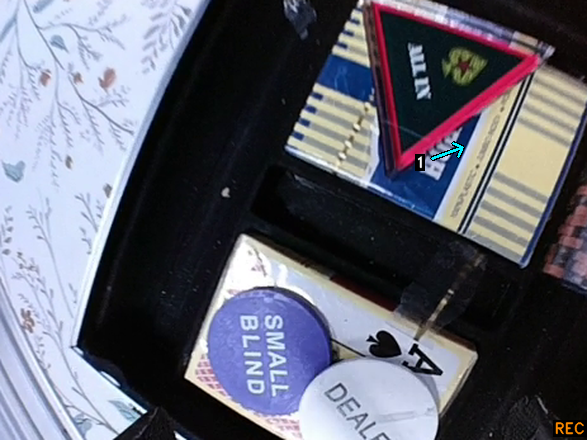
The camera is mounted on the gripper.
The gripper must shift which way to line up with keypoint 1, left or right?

right

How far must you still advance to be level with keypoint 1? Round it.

about 3 in

